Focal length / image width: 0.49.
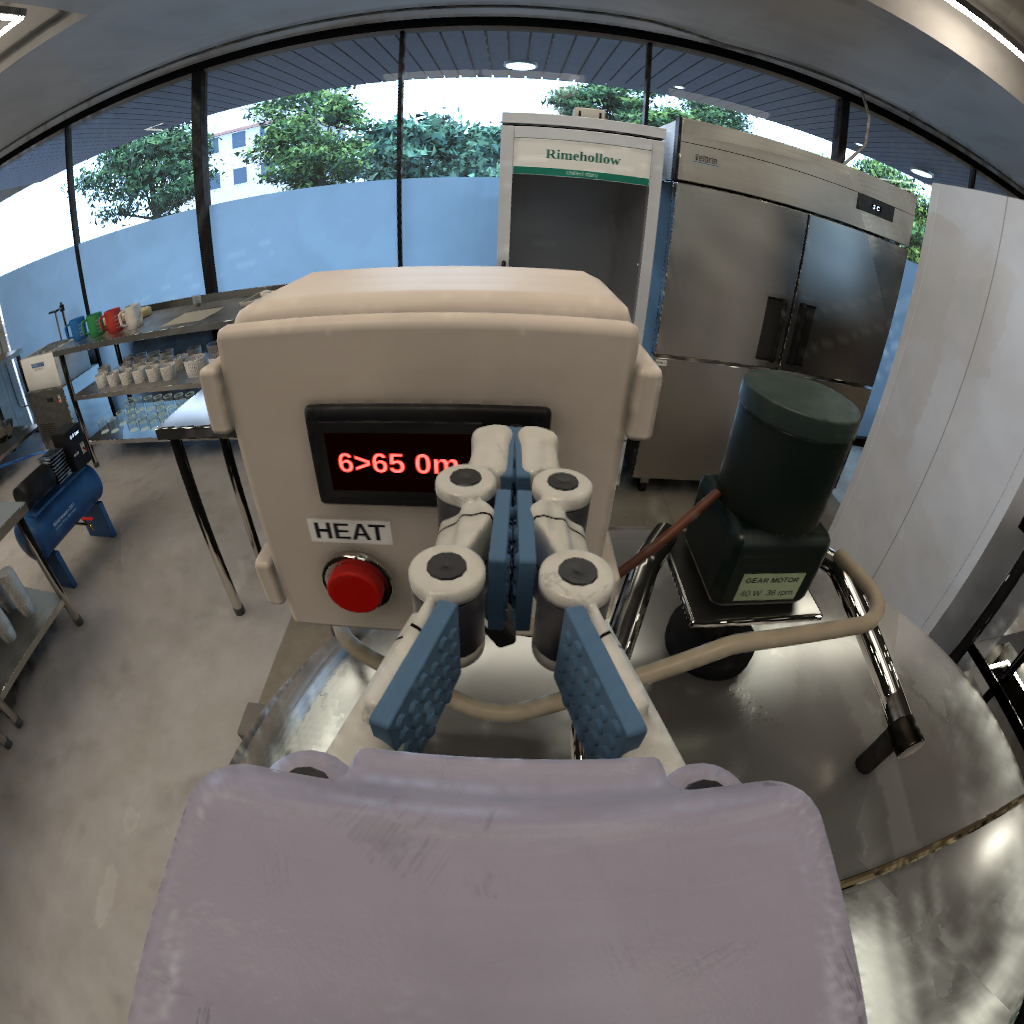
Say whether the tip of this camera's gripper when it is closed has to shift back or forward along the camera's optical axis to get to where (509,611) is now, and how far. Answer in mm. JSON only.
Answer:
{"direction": "forward", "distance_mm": 62}

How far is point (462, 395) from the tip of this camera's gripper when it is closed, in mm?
43

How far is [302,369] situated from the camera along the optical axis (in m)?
0.156

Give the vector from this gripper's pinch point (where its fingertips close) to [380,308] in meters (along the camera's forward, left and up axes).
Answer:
(0.016, 0.045, 0.062)

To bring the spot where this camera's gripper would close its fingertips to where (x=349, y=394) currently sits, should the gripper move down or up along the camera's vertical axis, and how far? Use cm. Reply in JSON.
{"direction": "up", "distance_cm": 3.3}

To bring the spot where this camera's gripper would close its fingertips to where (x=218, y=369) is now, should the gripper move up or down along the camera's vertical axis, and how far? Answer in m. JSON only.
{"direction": "up", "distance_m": 0.045}

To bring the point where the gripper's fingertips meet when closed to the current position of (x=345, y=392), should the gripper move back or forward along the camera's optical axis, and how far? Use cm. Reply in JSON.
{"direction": "forward", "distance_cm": 2.2}

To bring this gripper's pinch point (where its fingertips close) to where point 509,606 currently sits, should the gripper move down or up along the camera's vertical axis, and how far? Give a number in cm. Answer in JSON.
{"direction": "down", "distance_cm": 4.6}

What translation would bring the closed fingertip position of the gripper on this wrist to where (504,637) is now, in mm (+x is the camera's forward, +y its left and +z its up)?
(53, 3, -57)

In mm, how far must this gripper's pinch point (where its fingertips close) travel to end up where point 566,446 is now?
43

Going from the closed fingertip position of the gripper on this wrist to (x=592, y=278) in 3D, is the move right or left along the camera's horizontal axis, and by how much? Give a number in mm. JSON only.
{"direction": "right", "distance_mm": 35}

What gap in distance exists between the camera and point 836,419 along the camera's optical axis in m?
0.210

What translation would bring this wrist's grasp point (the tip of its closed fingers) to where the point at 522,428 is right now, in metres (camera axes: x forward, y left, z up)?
(0.004, -0.003, 0.017)

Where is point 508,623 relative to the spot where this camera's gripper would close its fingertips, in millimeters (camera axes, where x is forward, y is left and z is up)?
(55, 2, -51)

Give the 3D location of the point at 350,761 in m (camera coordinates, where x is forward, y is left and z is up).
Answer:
(0.068, 0.025, -0.039)

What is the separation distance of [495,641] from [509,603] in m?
0.019

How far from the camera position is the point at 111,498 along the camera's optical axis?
2.236 metres

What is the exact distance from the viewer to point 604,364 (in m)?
0.157
